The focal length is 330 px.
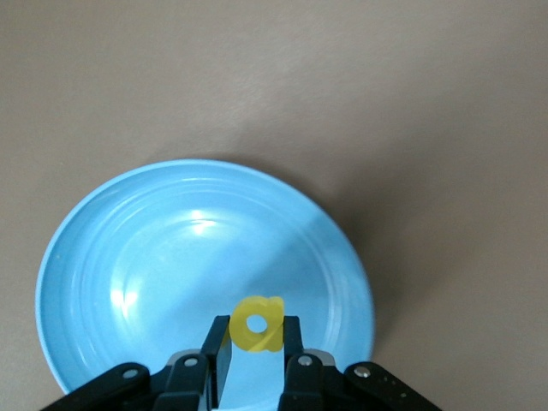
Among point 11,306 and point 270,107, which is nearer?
point 270,107

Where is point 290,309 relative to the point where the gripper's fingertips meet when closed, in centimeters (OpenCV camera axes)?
(1.9, 0.0, 4.3)

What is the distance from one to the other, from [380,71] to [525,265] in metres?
0.148

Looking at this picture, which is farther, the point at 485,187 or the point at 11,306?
the point at 11,306

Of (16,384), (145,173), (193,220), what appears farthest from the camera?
(16,384)

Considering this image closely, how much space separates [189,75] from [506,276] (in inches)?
8.89

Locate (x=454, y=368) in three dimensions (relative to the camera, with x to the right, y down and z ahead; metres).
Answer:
(0.117, 0.105, 0.217)

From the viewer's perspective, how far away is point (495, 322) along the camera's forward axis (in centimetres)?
21.0

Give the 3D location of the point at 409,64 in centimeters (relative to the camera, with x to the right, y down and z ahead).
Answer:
(7.4, -8.0, 18.3)

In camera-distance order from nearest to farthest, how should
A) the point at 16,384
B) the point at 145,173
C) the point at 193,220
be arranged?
the point at 145,173 < the point at 193,220 < the point at 16,384

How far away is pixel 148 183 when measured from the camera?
0.615ft

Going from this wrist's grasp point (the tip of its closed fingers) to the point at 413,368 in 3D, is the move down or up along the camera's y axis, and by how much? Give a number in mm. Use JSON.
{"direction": "down", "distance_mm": 43}

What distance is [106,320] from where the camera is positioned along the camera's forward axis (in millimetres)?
214

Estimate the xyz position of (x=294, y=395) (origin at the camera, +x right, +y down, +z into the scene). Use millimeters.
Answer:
(5, 52, 91)

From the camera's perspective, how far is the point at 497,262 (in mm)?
202

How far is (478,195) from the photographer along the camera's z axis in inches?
7.69

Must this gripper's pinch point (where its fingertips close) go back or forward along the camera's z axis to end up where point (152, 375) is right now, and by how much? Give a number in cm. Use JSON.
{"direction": "back", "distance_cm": 4.7}

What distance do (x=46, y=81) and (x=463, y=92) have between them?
0.788 ft

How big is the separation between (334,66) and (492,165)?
0.356 ft

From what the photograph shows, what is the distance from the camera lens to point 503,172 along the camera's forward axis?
19.2cm

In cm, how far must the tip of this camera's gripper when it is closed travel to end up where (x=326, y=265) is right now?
5.8

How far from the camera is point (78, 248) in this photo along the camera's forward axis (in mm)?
198

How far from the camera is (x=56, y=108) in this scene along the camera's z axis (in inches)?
7.69

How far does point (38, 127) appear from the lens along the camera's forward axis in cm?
19.8

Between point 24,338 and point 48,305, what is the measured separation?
55mm

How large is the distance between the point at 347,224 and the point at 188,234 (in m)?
0.097

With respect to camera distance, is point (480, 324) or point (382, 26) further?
point (480, 324)
